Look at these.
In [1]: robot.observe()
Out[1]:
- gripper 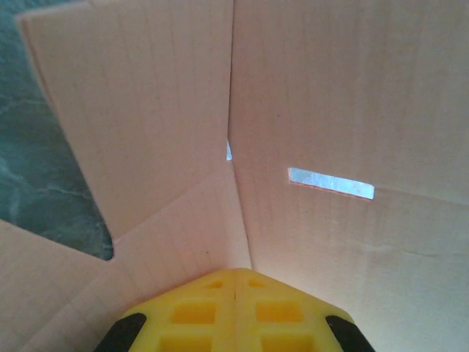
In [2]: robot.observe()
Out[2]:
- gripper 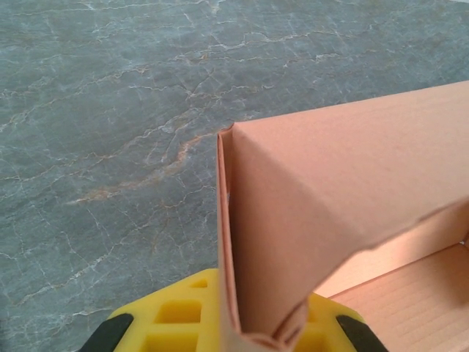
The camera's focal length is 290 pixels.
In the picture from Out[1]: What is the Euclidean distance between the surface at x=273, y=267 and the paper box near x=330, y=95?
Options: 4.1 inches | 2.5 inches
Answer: 2.5 inches
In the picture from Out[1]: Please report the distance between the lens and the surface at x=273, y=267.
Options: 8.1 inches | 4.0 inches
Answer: 4.0 inches
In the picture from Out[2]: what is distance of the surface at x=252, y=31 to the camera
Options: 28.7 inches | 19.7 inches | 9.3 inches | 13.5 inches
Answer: 13.5 inches
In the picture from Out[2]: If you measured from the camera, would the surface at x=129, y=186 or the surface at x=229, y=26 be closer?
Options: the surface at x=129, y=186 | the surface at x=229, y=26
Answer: the surface at x=129, y=186
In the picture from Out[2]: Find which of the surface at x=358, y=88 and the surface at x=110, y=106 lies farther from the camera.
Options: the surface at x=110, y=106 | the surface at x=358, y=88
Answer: the surface at x=358, y=88
